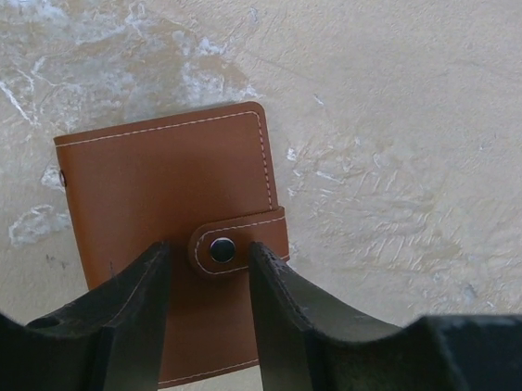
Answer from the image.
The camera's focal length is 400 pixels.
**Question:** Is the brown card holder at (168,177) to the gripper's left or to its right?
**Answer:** Should be left.

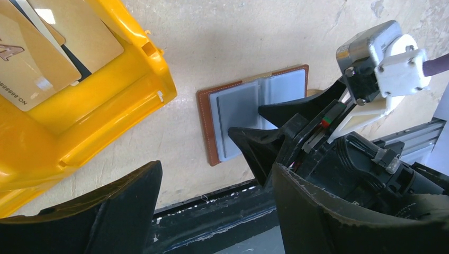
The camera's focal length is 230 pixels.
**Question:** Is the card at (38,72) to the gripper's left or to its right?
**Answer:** Should be left.

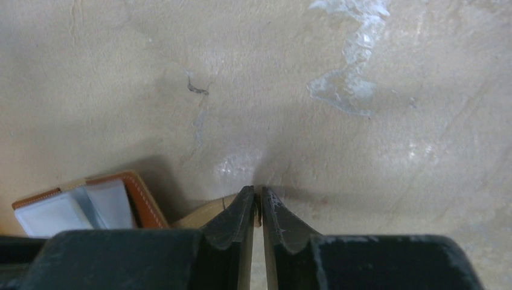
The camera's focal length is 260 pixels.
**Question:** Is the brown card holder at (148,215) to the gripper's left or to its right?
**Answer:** Should be left.

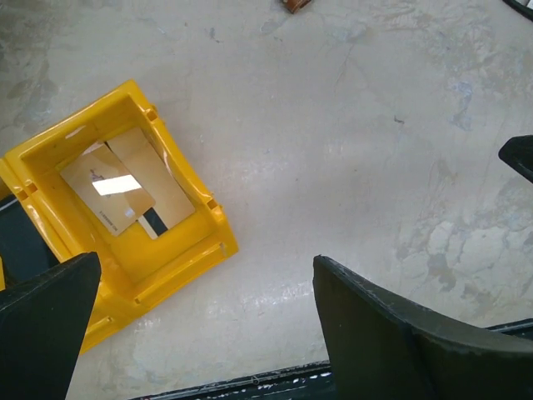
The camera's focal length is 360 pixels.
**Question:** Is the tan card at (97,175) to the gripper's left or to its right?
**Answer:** Should be left.

